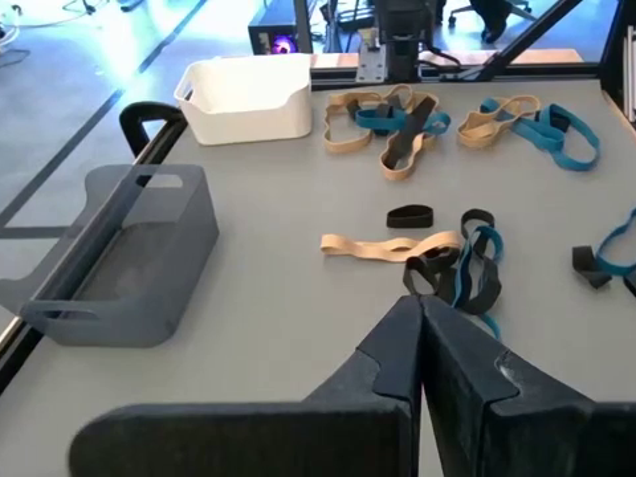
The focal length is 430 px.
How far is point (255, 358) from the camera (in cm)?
39.2
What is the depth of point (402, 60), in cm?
74.1
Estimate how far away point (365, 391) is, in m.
0.061
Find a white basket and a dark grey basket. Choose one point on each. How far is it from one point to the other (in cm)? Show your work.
White basket: at (240, 94), depth ≈ 73.8 cm
Dark grey basket: at (93, 286), depth ≈ 45.5 cm
Offset across the image ≈ 31.0 cm
Depth offset = 73.8 - 45.5 = 28.3 cm
Distance = √(offset across the image² + depth offset²) = √(31.0² + 28.3²) = 42.0 cm
